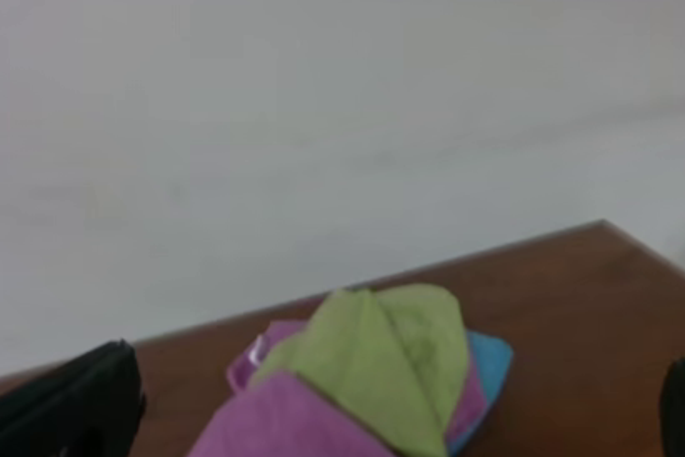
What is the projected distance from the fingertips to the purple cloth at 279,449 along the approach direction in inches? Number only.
6.2
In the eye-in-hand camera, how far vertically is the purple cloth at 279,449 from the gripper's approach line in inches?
down by 7.8
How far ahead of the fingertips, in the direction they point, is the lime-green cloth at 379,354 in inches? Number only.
9.4
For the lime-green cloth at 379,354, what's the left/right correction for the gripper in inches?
left by 0.6
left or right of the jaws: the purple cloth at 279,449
left
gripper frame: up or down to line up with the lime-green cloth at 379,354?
down
